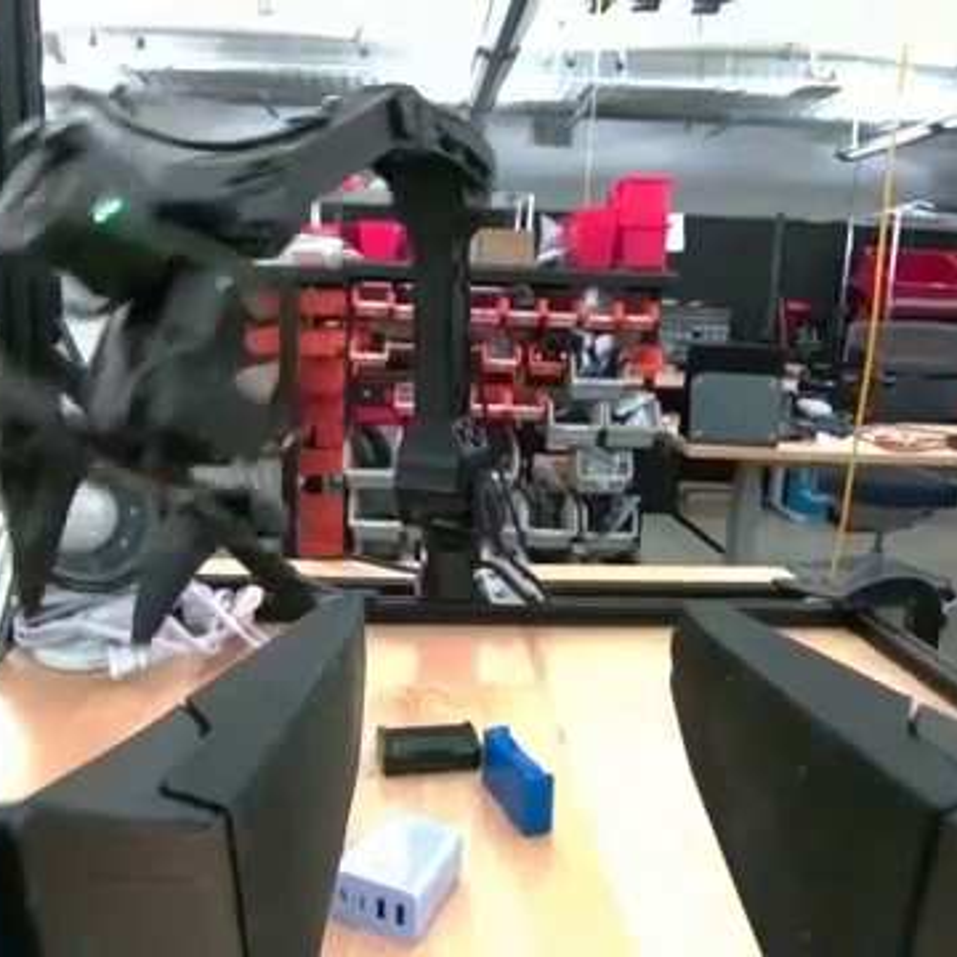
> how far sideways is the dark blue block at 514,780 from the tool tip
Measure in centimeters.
The lateral offset of the dark blue block at 514,780 from the gripper fingertips is 3.6 cm right.
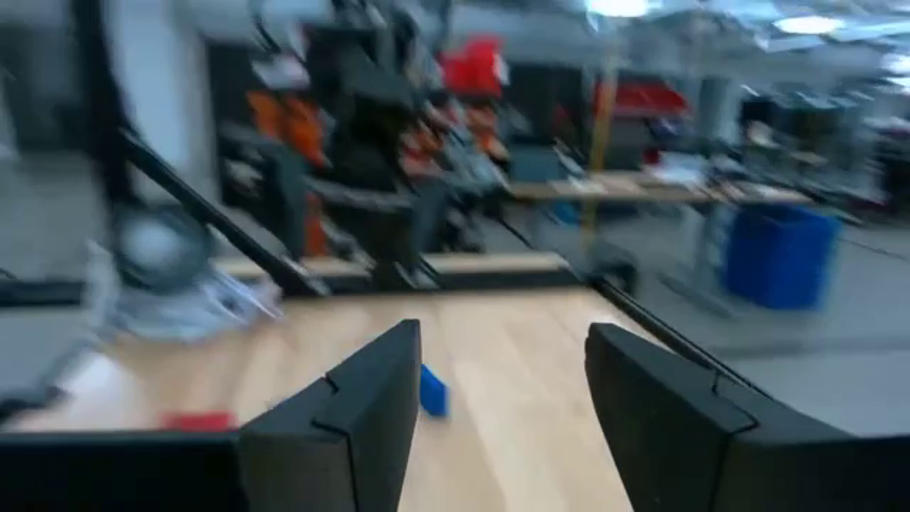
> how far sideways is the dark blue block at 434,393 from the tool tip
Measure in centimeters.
The lateral offset of the dark blue block at 434,393 from the gripper fingertips is 3.3 cm left.
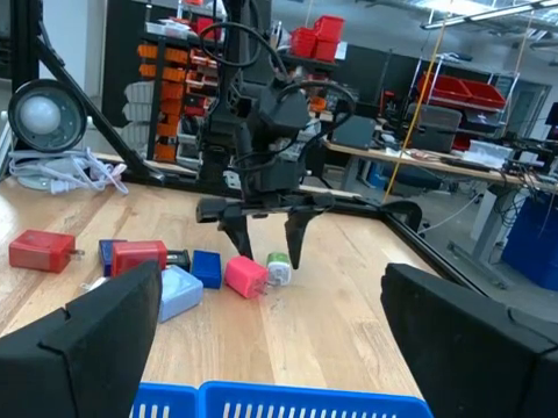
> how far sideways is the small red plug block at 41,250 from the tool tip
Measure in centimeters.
The lateral offset of the small red plug block at 41,250 from the gripper fingertips is 21.8 cm left.
